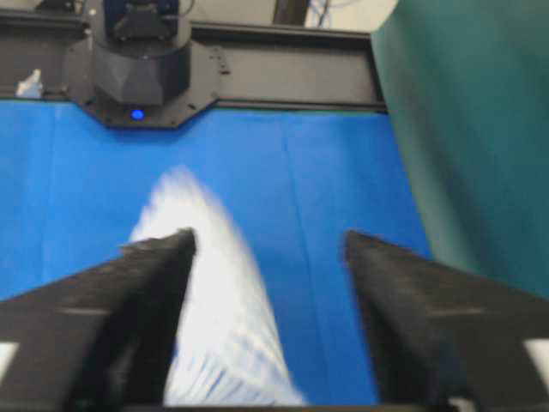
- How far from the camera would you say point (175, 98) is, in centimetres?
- Approximately 65 centimetres.
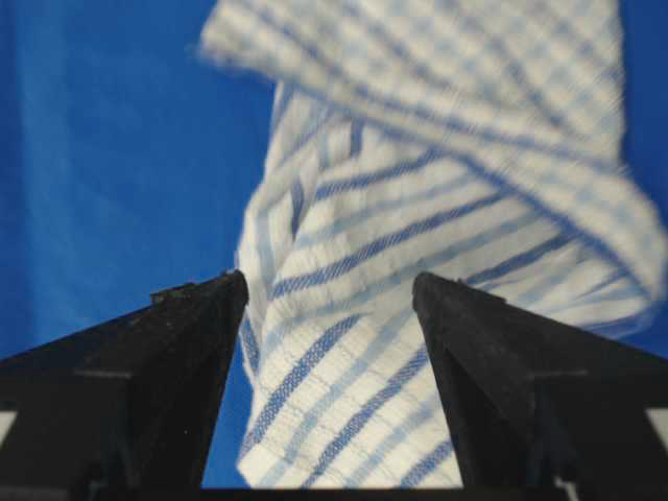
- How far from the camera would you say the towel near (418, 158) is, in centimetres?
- Approximately 26 centimetres.
